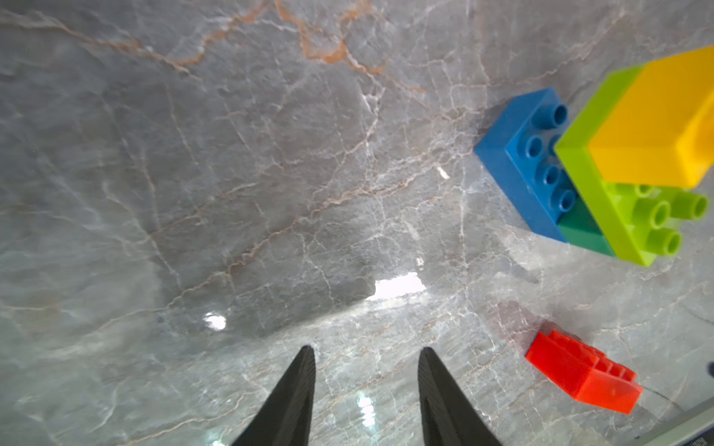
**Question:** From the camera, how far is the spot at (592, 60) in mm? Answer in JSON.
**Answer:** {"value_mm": 127}

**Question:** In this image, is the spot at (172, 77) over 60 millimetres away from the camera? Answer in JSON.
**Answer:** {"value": true}

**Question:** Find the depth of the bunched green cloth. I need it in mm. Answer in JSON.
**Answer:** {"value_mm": null}

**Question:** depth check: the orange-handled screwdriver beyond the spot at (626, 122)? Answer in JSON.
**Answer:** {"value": null}

